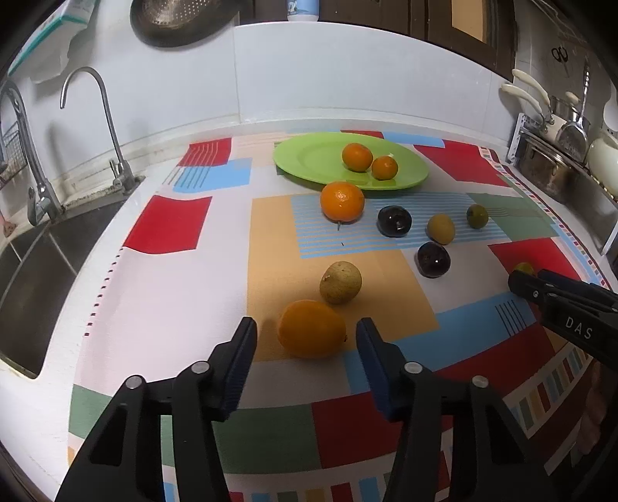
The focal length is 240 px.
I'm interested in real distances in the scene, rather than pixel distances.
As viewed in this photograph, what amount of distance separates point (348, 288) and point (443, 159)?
1.274ft

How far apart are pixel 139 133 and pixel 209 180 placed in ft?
0.873

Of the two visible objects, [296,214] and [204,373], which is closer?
[204,373]

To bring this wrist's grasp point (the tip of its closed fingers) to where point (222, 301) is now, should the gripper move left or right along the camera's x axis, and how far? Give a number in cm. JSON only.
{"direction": "left", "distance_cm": 5.8}

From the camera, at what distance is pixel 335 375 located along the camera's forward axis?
0.121 meters

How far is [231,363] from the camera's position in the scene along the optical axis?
0.260 feet

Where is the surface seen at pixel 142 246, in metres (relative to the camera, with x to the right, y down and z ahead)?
(-0.158, -0.015, 0.189)

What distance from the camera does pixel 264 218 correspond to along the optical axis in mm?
225

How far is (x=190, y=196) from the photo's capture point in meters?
0.262

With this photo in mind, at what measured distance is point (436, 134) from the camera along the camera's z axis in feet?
1.365

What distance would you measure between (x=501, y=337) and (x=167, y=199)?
1.192 ft

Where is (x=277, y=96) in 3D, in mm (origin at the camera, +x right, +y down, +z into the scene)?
(-53, -305, 358)

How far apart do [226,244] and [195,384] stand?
150mm

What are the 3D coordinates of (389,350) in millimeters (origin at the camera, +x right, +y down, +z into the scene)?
(33, 35, 85)

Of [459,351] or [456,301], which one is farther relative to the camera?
[456,301]

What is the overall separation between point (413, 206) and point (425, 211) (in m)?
0.015

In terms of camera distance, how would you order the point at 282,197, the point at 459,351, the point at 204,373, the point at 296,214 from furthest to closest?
the point at 282,197, the point at 296,214, the point at 459,351, the point at 204,373

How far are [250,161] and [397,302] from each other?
0.958ft

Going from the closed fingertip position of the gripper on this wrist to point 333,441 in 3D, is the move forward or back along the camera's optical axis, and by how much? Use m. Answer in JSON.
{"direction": "back", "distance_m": 0.036}

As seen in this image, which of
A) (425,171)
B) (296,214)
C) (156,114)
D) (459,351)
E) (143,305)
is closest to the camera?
(459,351)

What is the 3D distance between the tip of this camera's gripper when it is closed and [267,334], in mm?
27

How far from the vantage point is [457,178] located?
311 mm

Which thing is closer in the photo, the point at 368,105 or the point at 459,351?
the point at 459,351

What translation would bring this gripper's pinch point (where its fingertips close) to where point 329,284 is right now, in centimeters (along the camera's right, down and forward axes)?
(1.4, -2.1, 1.4)

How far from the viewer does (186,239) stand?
20.3 centimetres

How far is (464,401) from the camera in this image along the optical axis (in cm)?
5.6

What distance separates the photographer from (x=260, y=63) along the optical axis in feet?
0.999
